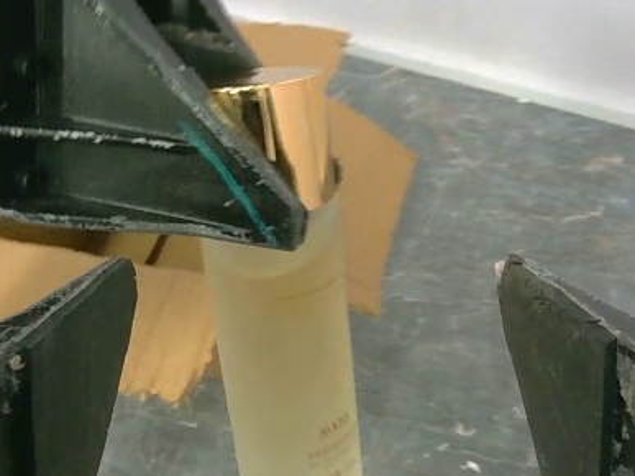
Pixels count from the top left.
the spot at [69, 406] depth value (millimeters): 114
the spot at [191, 442] camera range (millimeters): 484
the spot at [545, 250] range from camera (millimeters): 529
distance to the spot at [450, 430] minus distance to the spot at [30, 330] (millimeters): 356
the spot at [604, 294] to the spot at [545, 250] straight line (millimeters): 57
deeper object, the spot at [604, 294] vs the spot at [583, 448]: spot at [604, 294]
line length the spot at [191, 442] to the spot at [69, 406] (millimeters): 392
distance from the spot at [450, 430] to the spot at [583, 448] (millimeters): 371
